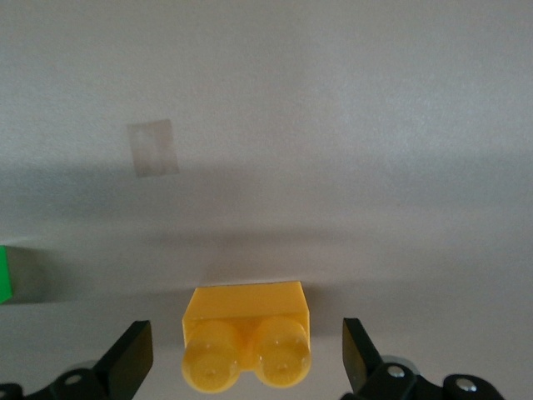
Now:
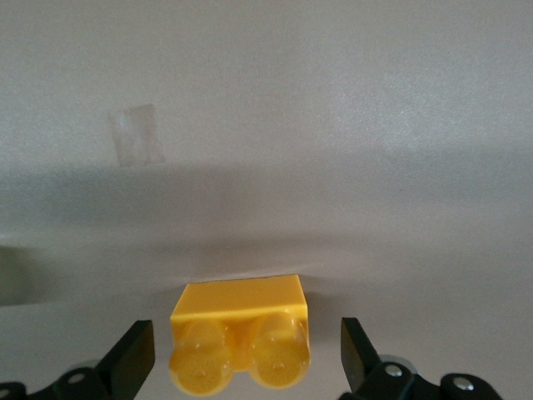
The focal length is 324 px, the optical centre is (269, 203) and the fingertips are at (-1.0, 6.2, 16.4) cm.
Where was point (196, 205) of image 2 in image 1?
[207, 213]
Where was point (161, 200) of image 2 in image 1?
[174, 208]
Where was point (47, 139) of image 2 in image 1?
[70, 149]
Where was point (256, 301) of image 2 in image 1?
[261, 305]
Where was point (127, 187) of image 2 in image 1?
[142, 195]
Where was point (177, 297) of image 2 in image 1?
[187, 300]
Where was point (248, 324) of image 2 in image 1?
[254, 327]
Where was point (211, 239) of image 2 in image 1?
[220, 245]
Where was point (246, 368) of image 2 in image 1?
[252, 368]
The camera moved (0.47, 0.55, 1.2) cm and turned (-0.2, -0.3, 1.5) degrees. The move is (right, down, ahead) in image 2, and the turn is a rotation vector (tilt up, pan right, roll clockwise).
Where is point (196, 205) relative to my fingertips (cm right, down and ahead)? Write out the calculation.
Same point in image 1: (207, 213)
Lens distortion: small
Without the rotation = (207, 213) rotated by (0.2, 0.3, -1.5) degrees = (209, 213)
Parallax in x = 209 - 196 = 13 px
Pixels from centre = 209 - 269 = -60 px
Depth = (focal length · move right - pixels from centre · move ahead) / parallax = (324 · 0.47 - (-60) · 1.2) / 13 = (152.28 - (-72)) / 13 = 224.28 / 13 = 17.3 cm
Right of the camera = (x - centre x) · depth / focal length = (196 - 269) · 17.3 / 324 = -3.9 cm
Down from the camera = (y - centre y) · depth / focal length = (205 - 203) · 17.3 / 324 = 0.1 cm
From the fingertips = (right, down, depth) - fingertips = (-3.9, 0.1, 17.3) - (-1.0, 6.2, 16.4) = (-2.9, -6.1, 0.9) cm
Between the fingers? no
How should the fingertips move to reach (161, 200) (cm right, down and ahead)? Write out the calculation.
Same point in image 1: (174, 208)
Lens distortion: small
Without the rotation = (174, 208) rotated by (0.2, 0.3, -1.5) degrees = (176, 209)
Parallax in x = 176 - 161 = 15 px
Pixels from centre = 176 - 269 = -93 px
Depth = (focal length · move right - pixels from centre · move ahead) / parallax = (324 · 0.47 - (-93) · 1.2) / 15 = (152.28 - (-111.6)) / 15 = 263.88 / 15 = 17.6 cm
Right of the camera = (x - centre x) · depth / focal length = (161 - 269) · 17.6 / 324 = -5.9 cm
Down from the camera = (y - centre y) · depth / focal length = (200 - 203) · 17.6 / 324 = -0.2 cm
From the fingertips = (right, down, depth) - fingertips = (-5.9, -0.2, 17.6) - (-1.0, 6.2, 16.4) = (-4.9, -6.4, 1.2) cm
Between the fingers? no
